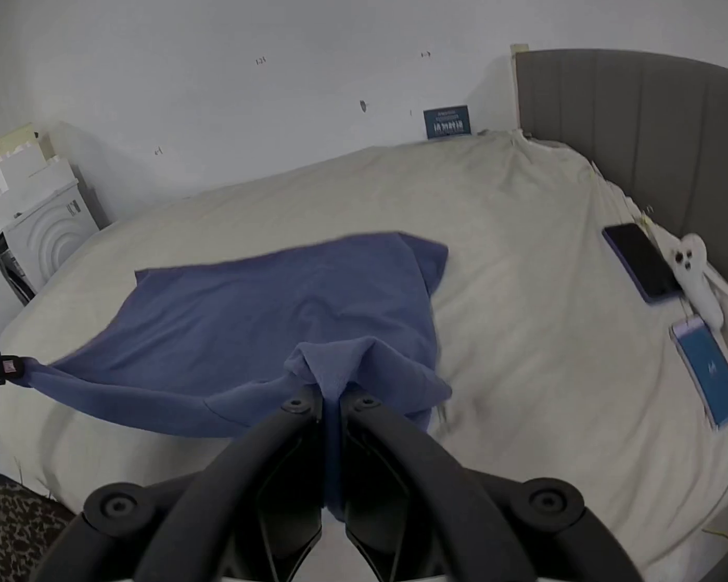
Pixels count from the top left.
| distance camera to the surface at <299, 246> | 53.0cm |
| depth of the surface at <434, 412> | 27.2cm |
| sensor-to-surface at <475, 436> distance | 24.4cm |
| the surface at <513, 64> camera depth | 75.3cm |
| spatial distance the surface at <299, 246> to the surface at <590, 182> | 61.2cm |
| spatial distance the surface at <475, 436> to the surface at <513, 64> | 113.5cm |
